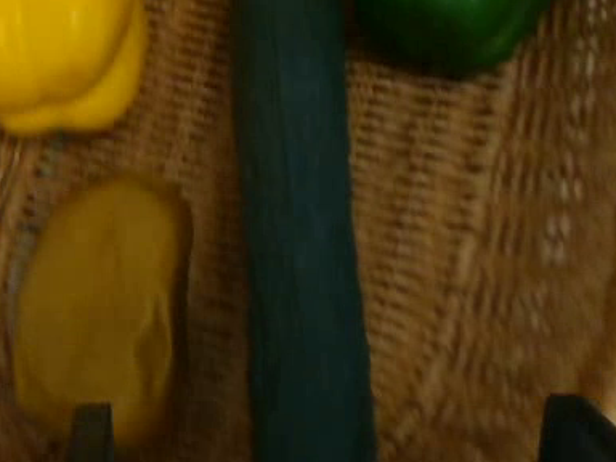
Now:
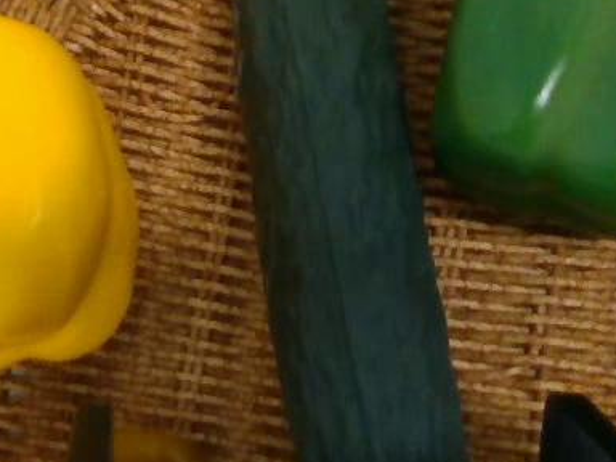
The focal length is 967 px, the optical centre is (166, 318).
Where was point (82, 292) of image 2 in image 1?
[107, 65]
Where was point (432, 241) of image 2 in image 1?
[352, 78]
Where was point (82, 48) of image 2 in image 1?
out of view
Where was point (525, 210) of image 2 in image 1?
[413, 48]
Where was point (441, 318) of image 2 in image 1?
[347, 100]
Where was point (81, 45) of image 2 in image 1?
out of view
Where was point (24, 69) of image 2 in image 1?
out of view
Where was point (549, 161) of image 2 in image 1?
out of view
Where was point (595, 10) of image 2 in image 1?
out of view
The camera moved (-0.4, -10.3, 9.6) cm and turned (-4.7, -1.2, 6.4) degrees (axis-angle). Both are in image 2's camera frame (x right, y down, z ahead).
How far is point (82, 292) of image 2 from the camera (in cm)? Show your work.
In image 1: (107, 65)
Lens distortion: small
With the camera's turn undone = (107, 65) rotated by (4.7, 1.2, -6.4) degrees = (93, -14)
Disparity in y = -14 - 292 = -306 px
Pixels from centre = -14 - 318 = -332 px
Depth = (focal length * move down - pixels from centre * move ahead) / disparity = (967 * (-10.3) - (-332) * 9.6) / (-306) = (-9960.1 - (-3187.2)) / (-306) = -6772.9 / (-306) = 22.1 cm
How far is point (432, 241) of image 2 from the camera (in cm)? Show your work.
In image 1: (352, 78)
Lens distortion: small
With the camera's turn undone = (352, 78) rotated by (4.7, 1.2, -6.4) degrees = (345, -30)
Disparity in y = -30 - 241 = -271 px
Pixels from centre = -30 - 318 = -348 px
Depth = (focal length * move down - pixels from centre * move ahead) / disparity = (967 * (-10.3) - (-348) * 9.6) / (-271) = (-9960.1 - (-3340.8)) / (-271) = -6619.3 / (-271) = 24.4 cm
